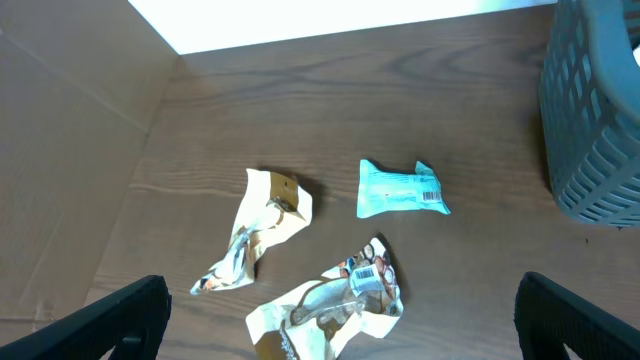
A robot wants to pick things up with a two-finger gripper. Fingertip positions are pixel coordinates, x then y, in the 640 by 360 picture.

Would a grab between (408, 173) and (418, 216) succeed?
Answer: Yes

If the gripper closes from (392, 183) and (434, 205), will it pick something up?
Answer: No

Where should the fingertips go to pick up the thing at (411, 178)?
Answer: [[394, 168], [395, 221]]

